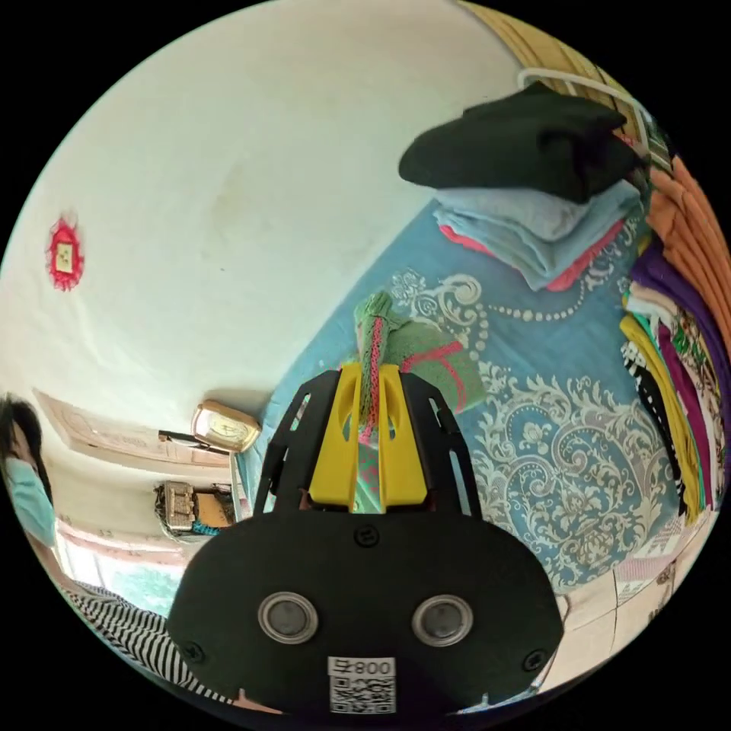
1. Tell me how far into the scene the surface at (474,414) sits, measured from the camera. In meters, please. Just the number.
0.374
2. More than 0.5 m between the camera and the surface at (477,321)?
nope
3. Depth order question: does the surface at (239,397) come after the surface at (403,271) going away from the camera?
yep
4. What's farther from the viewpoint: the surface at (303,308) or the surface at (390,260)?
surface at (303,308)
